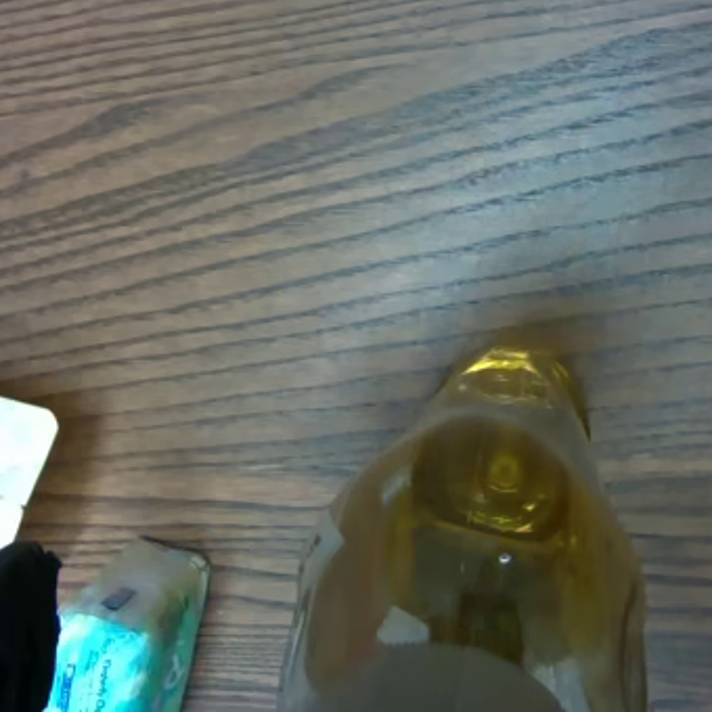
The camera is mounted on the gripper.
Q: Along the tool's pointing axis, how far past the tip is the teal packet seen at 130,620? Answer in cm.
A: 5.8
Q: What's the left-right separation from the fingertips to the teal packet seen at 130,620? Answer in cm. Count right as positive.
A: -7.4
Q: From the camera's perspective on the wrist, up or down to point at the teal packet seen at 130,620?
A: down
